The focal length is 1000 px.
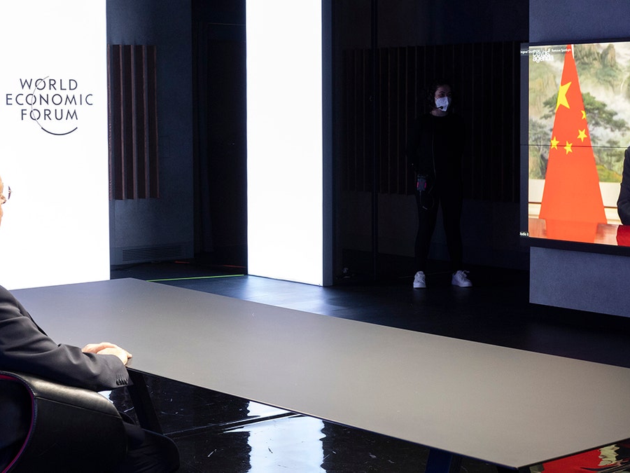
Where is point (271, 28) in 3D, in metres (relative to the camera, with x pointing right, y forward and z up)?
(-0.36, 8.40, 1.74)

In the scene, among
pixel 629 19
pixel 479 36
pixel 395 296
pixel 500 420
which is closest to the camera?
pixel 500 420

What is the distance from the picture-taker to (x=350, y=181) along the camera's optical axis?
33.4 feet

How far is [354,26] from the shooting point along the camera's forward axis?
10.00 meters

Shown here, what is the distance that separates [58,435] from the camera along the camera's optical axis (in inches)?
92.0

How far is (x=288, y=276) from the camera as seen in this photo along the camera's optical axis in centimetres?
851

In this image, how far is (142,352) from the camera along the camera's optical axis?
288 cm

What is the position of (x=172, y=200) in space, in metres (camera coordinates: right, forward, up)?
(-1.35, 9.47, 0.34)

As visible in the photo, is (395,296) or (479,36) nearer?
(395,296)

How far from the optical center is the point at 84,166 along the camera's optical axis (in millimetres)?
7158

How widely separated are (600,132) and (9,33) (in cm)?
393

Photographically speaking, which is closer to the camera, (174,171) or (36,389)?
(36,389)

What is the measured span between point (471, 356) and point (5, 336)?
1.29 m

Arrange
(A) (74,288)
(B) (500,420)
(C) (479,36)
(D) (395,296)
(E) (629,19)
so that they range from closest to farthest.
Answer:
(B) (500,420) < (A) (74,288) < (E) (629,19) < (D) (395,296) < (C) (479,36)

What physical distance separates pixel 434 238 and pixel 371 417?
7.61 meters

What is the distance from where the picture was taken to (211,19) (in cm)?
936

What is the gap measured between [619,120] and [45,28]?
12.6 feet

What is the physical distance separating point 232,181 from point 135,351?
6524 mm

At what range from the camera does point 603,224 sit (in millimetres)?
6474

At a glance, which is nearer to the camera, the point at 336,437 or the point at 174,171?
the point at 336,437

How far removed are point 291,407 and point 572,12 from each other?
5.07 m

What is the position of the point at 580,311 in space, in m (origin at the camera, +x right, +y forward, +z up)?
(1.83, 6.88, -0.52)

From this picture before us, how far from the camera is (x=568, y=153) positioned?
661 cm
